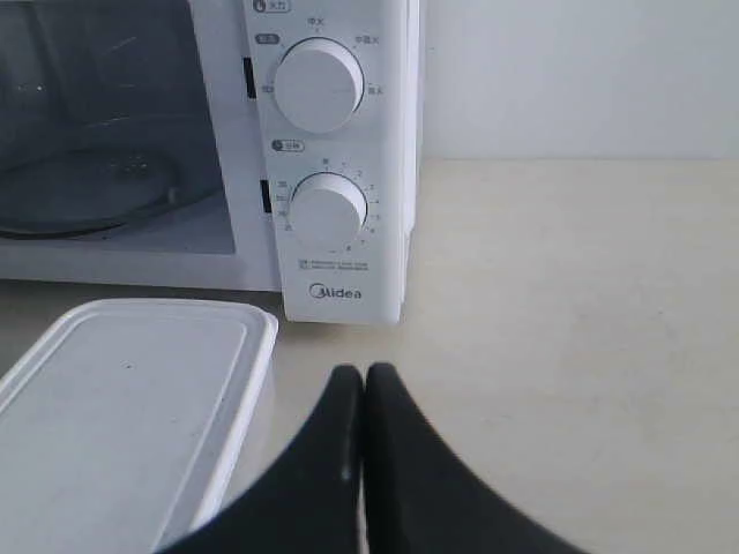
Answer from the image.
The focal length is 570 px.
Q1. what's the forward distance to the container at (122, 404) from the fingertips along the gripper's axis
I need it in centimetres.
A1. Approx. 14.8 centimeters.

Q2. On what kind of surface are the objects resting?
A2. A light beige tabletop or counter.

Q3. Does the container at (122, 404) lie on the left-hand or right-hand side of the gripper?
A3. For the container at (122, 404), it's left.

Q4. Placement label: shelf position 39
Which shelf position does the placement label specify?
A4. The placement label specifies shelf position 39.

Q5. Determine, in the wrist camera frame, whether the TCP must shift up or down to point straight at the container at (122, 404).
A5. It has to go down to point at the container at (122, 404).

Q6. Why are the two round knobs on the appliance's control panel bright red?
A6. The two round knobs are not red; they are white.

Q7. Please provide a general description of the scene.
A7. A pale microwave oven with a dark door and two round control knobs stands toward the back left of a light beige surface. A white, rounded rectangular object lies in front of it on the left, and the right side of the surface is empty. The dark fingers of a gripper extend into view from the bottom edge.

